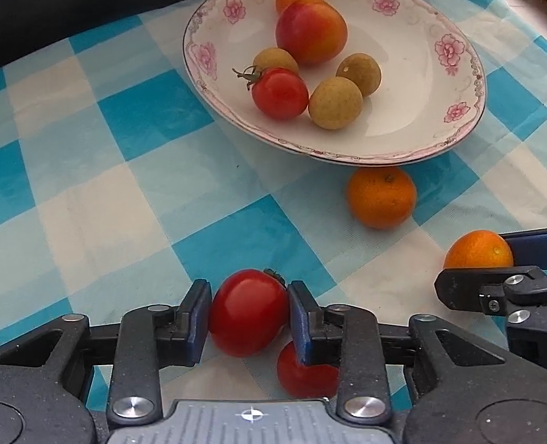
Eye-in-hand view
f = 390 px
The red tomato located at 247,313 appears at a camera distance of 5.3in.
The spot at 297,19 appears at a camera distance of 7.8in.
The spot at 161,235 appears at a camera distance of 7.0in.
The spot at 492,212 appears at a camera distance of 7.7in.
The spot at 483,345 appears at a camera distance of 3.2in.
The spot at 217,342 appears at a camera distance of 5.5in.
